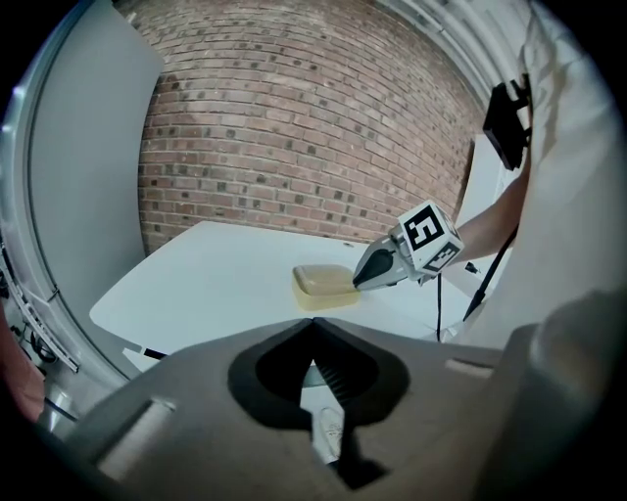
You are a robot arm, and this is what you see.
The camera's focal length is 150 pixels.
[INFO] the spot at pixel (401, 181) vs the spot at pixel (292, 182) nearer: the spot at pixel (292, 182)
[INFO] distance camera to the spot at pixel (268, 284): 13.6 inches
[INFO] closest between the spot at pixel (343, 206) and the spot at pixel (255, 181): the spot at pixel (255, 181)
[INFO] depth reading for the spot at pixel (192, 233): 18.4 inches
[INFO] range to the spot at pixel (212, 324): 8.1 inches
